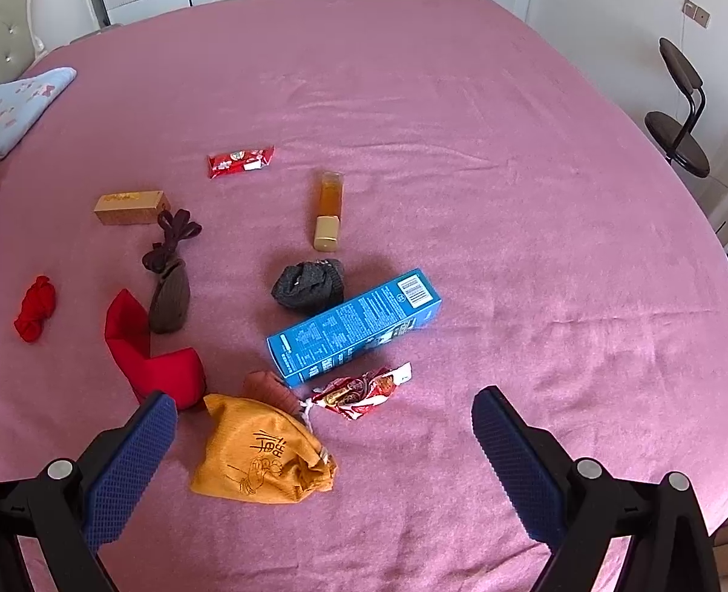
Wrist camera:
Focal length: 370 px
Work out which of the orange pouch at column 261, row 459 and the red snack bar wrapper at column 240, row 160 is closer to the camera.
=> the orange pouch
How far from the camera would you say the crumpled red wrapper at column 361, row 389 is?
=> 0.335m
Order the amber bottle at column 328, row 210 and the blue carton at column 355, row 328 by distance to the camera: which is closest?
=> the blue carton
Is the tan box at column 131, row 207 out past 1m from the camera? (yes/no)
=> no
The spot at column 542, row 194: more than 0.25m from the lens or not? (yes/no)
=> yes
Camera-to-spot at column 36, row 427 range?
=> 0.310m
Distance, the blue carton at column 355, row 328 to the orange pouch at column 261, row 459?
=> 0.150m
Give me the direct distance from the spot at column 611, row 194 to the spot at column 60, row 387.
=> 0.907m
